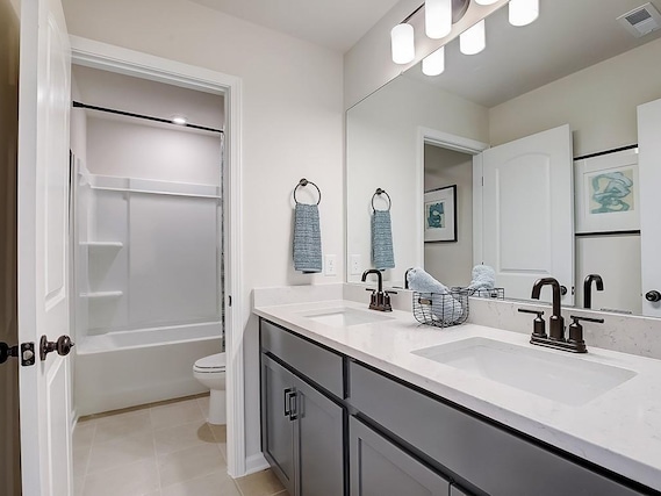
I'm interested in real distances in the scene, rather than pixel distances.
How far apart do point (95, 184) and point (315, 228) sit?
224 centimetres

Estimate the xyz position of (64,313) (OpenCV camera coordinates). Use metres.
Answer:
(-1.00, 0.25, 1.38)

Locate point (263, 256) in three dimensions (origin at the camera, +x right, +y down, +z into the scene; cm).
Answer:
(-36, 4, 193)

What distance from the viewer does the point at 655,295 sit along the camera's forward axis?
0.93 m

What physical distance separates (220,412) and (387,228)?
5.39 feet

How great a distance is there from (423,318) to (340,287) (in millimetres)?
824

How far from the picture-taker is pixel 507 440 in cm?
63

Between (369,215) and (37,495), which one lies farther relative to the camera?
(369,215)

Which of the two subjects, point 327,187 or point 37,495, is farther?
point 327,187

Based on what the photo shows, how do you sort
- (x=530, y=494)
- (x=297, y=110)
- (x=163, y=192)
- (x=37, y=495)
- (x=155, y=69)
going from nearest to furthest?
1. (x=530, y=494)
2. (x=37, y=495)
3. (x=155, y=69)
4. (x=297, y=110)
5. (x=163, y=192)

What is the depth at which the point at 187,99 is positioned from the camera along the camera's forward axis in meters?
2.83

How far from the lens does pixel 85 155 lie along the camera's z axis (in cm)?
308

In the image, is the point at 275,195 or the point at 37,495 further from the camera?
the point at 275,195

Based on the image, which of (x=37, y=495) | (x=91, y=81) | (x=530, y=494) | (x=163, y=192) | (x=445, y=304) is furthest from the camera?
(x=163, y=192)

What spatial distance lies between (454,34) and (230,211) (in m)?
1.33

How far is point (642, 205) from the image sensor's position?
954 mm

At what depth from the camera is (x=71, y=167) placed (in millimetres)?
2417

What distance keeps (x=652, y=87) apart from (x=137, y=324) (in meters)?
3.63

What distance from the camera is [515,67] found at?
1.31 metres

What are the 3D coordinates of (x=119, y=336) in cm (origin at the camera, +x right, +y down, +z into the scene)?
(-177, 74, 307)

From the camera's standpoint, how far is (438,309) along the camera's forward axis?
1317mm

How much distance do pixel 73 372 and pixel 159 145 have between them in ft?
6.69

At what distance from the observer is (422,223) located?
5.75ft
